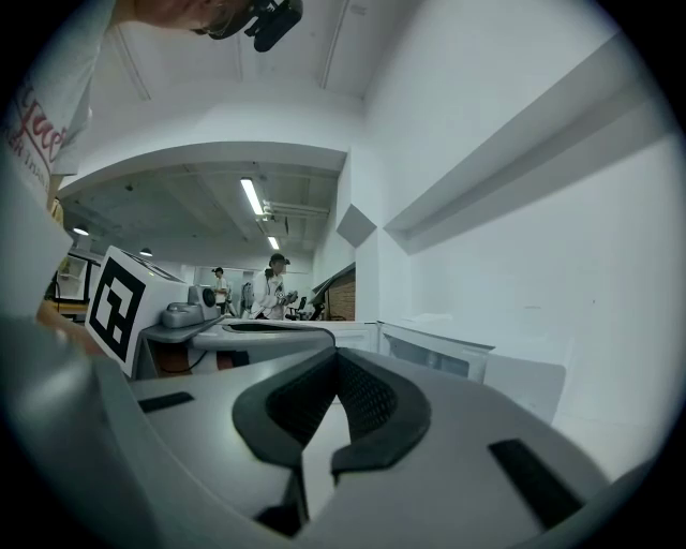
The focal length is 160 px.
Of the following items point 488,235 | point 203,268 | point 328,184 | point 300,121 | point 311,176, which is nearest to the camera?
point 488,235

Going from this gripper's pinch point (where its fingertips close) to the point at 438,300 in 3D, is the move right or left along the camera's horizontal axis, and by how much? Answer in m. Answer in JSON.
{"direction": "right", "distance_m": 0.453}

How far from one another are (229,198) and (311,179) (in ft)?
7.48

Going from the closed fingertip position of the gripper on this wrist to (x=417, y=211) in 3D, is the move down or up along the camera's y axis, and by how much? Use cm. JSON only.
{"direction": "up", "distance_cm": 32.7}

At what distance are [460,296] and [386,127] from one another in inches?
43.53

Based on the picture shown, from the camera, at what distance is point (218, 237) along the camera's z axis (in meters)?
4.79

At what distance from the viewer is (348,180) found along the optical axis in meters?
0.99

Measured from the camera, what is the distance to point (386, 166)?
2.852 ft

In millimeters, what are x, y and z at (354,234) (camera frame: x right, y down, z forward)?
(100, -254, 1139)

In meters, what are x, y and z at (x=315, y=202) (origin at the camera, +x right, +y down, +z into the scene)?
(-0.552, -1.518, 3.458)

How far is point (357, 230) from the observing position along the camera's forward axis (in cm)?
107.0

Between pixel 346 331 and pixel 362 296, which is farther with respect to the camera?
pixel 362 296

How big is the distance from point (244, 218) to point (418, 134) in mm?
5006

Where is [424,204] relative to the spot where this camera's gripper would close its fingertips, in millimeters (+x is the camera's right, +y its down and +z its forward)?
(377, -339, 526)

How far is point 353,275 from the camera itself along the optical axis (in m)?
2.09

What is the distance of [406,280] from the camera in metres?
0.87

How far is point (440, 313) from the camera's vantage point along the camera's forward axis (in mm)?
643

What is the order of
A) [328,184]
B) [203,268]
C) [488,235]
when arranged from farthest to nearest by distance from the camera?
[203,268] → [328,184] → [488,235]

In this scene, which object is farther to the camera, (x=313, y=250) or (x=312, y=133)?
(x=313, y=250)

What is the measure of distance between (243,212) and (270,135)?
12.544ft

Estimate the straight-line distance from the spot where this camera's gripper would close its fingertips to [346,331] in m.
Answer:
0.36

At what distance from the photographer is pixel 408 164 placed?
2.124 feet

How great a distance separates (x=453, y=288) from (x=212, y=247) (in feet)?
21.06

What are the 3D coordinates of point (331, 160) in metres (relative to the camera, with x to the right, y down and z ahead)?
(-0.069, -0.883, 1.161)

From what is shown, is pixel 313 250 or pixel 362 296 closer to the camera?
pixel 362 296

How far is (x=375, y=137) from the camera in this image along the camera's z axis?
1.00m

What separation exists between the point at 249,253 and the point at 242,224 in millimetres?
973
